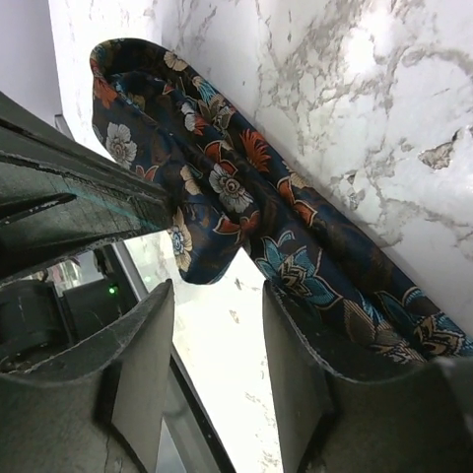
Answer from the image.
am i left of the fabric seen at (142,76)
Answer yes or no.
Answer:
no
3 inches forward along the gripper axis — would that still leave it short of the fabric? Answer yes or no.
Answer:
yes
